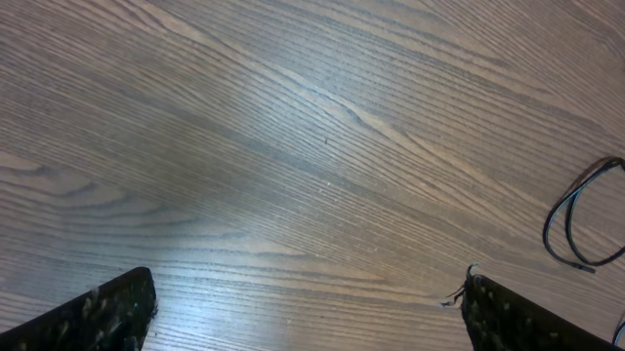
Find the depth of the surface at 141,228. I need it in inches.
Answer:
11.8 inches
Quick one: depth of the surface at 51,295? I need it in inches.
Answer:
11.5 inches
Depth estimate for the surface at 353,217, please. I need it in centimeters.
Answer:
34.8 centimeters
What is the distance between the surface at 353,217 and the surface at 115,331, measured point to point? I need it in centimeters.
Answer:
28.5 centimeters
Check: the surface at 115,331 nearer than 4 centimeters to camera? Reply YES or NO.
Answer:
NO
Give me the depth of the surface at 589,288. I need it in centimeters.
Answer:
46.0 centimeters
